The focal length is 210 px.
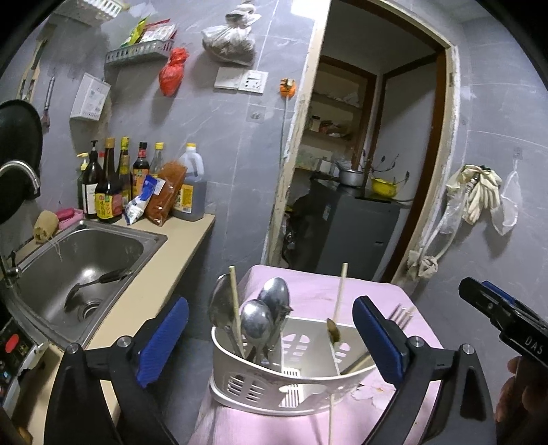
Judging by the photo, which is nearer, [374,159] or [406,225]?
[406,225]

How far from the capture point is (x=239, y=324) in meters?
0.188

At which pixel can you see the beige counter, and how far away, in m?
(161,273), 0.399 m

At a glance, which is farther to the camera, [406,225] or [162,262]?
[406,225]

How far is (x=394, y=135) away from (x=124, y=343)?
6.045 feet

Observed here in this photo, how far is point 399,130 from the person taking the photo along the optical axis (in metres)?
1.245

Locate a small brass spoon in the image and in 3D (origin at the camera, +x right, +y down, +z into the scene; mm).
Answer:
(333, 330), at (68, 99, 206)

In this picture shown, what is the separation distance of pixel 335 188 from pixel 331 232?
300mm

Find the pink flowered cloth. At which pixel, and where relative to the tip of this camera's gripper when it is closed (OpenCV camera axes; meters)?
(308, 284), offset (0.088, 0.071, 0.344)

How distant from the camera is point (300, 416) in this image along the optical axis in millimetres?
204

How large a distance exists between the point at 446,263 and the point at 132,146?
4.771ft

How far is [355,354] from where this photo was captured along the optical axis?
0.222 meters

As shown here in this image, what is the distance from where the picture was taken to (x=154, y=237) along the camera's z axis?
1.691 feet

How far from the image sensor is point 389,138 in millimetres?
1390

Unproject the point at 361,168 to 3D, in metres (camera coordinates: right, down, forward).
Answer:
(0.876, -0.679, 1.834)

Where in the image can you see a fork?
(398, 313)

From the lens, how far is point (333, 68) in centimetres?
148.2

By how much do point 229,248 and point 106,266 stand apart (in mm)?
472

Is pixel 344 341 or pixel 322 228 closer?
pixel 344 341

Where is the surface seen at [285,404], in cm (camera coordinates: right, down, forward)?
(1.8, 20.2, 19.9)

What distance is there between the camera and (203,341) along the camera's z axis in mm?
1049

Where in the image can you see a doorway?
(359, 170)

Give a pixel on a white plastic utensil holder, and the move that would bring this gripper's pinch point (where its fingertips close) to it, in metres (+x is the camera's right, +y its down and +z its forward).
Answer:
[283, 380], offset (0.012, 0.087, 0.022)
